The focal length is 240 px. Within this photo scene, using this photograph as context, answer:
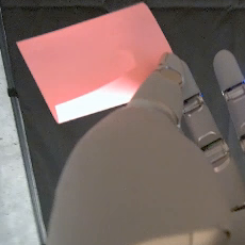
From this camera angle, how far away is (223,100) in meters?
0.452

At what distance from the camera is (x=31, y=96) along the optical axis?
81.7cm

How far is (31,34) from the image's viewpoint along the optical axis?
0.754 m

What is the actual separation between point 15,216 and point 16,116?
346mm

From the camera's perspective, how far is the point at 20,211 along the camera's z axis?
3.237 ft

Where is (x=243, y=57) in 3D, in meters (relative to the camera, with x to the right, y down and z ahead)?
(0.225, -0.113, 0.415)

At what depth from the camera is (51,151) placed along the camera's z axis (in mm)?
828

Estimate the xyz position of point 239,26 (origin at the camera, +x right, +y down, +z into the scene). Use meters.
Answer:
(0.212, -0.164, 0.412)

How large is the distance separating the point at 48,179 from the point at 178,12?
0.650 m

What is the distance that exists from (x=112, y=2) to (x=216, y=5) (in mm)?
239

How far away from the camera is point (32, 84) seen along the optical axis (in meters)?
0.800

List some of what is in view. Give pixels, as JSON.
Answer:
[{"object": "note", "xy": [94, 61]}]

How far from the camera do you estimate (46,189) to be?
90.0 cm

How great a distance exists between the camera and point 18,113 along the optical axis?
88.0 centimetres

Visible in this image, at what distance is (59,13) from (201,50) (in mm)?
384
